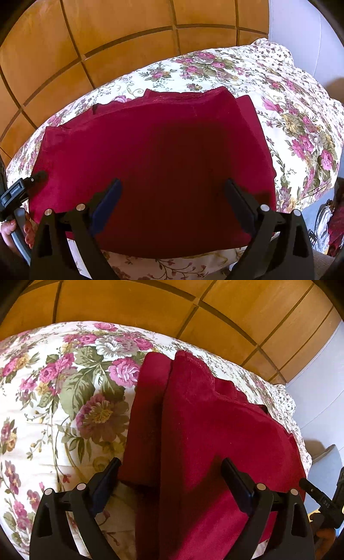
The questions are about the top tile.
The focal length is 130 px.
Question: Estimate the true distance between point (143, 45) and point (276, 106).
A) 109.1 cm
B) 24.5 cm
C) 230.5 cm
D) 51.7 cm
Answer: D) 51.7 cm

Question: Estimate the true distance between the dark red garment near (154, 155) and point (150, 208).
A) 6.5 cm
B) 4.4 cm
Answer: A) 6.5 cm

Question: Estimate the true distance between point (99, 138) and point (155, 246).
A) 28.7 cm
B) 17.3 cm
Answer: B) 17.3 cm

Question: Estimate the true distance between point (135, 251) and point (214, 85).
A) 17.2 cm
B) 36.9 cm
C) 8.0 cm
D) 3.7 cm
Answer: B) 36.9 cm

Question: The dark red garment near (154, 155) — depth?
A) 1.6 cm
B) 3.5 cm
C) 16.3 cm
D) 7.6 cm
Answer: C) 16.3 cm

